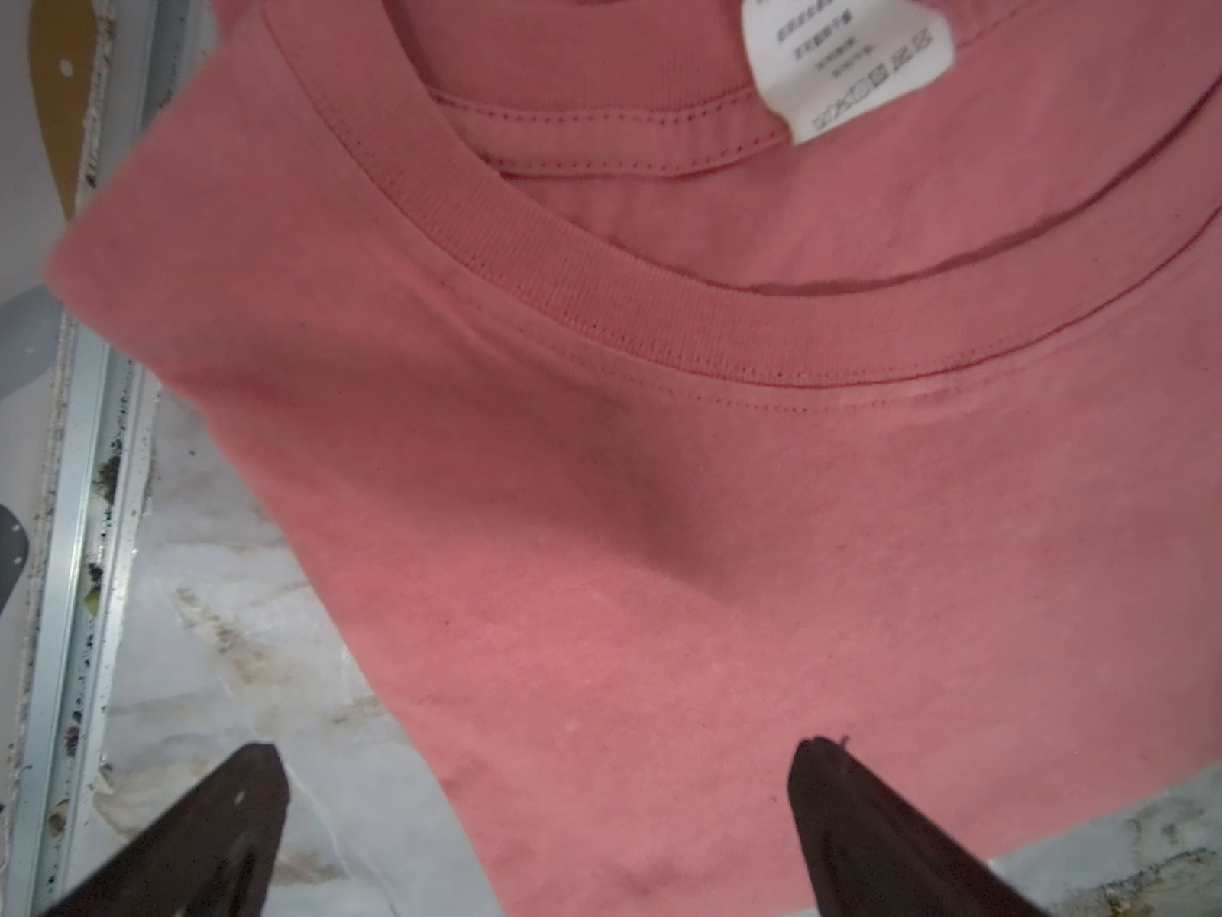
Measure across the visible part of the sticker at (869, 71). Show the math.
Actual span ≈ 3.7 cm
Endpoints: (752, 71), (944, 71)
Span in the image = 944 - 752 = 192 px
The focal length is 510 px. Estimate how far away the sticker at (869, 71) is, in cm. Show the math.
Depth = focal length · actual span / span in the image = 510 · 3.7 / 192 = 9.8 cm
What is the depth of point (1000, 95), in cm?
10.2
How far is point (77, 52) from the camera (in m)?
0.12
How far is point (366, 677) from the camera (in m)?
0.14
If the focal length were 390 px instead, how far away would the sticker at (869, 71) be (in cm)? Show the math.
Depth = focal length · actual span / span in the image = 390 · 3.7 / 192 = 7.5 cm
